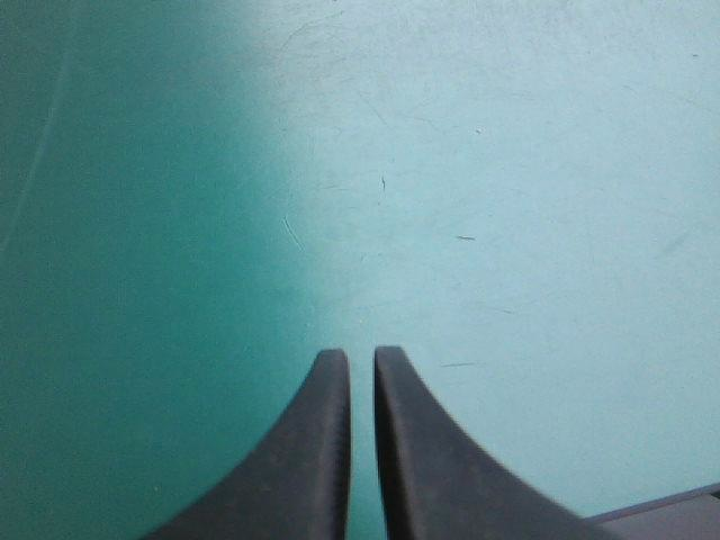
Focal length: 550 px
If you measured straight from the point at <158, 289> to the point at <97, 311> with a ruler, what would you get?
29 millimetres

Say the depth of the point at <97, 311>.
265 millimetres

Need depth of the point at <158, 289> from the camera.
269 millimetres

